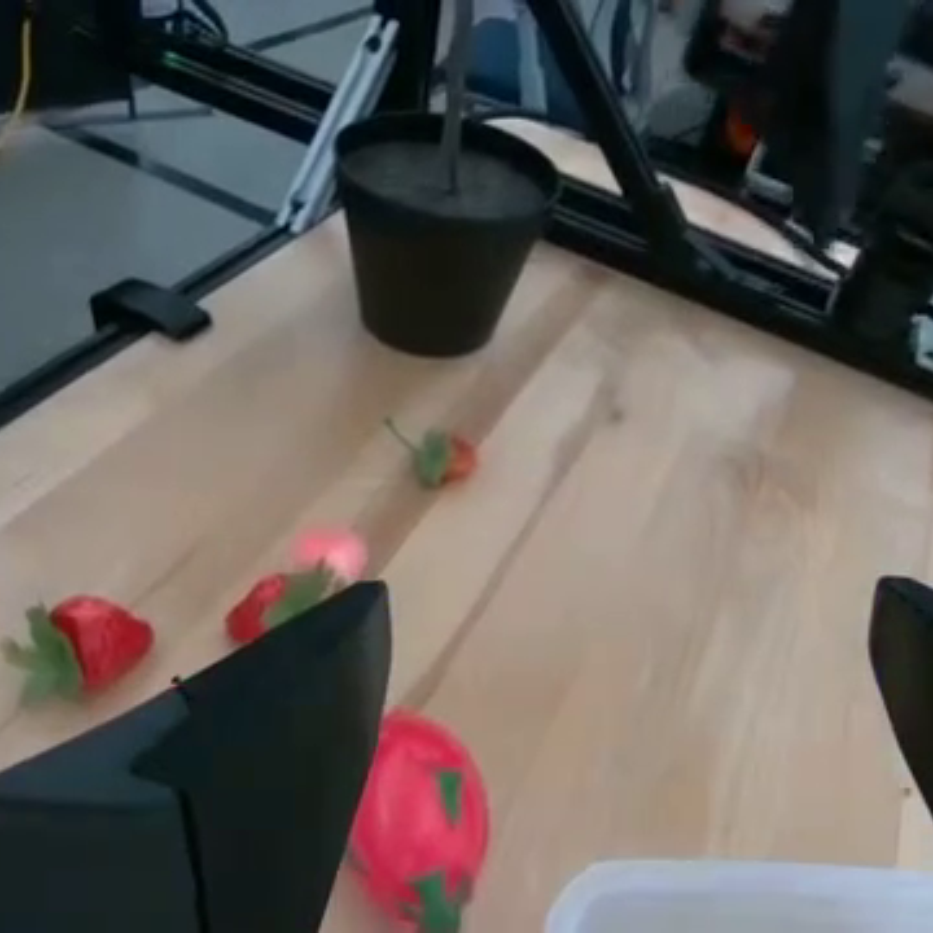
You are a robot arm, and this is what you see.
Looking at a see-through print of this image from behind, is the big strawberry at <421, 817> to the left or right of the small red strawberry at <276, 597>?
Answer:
left
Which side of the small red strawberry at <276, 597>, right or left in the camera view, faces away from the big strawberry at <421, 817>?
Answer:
left
